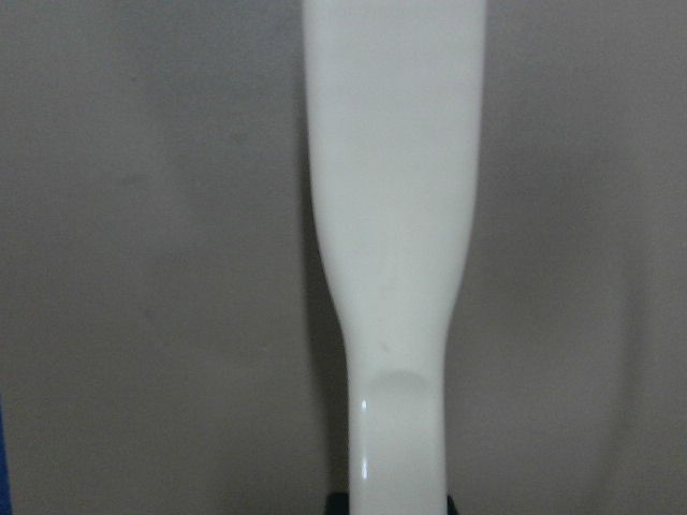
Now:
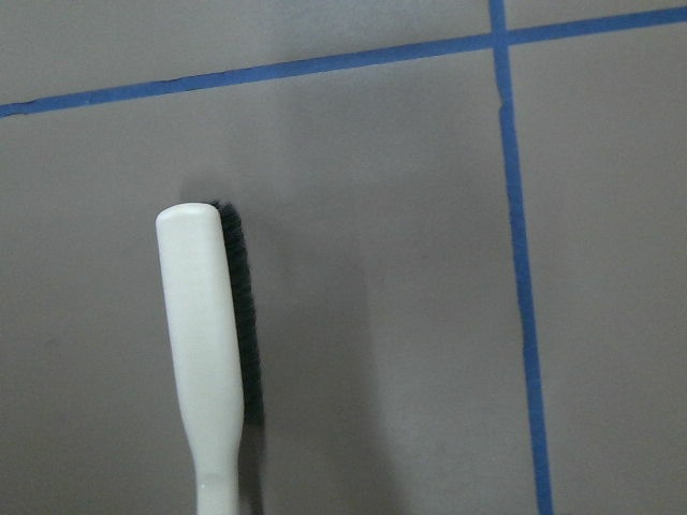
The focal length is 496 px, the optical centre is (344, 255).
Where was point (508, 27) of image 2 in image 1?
out of view
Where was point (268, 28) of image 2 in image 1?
out of view
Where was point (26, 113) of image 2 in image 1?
out of view
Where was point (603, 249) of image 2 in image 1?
out of view
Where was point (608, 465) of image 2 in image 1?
out of view
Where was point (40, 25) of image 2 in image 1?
out of view
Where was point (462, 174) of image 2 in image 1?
out of view
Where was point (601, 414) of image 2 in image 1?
out of view
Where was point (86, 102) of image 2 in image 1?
out of view
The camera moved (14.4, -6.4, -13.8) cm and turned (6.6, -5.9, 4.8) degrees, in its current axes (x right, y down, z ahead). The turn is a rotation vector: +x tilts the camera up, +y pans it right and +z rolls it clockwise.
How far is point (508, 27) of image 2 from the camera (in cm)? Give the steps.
Same point in image 1: out of view, so can't triangulate
Depth ≈ 32.9 cm
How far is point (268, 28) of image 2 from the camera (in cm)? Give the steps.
Same point in image 1: out of view, so can't triangulate
Depth ≈ 34.2 cm
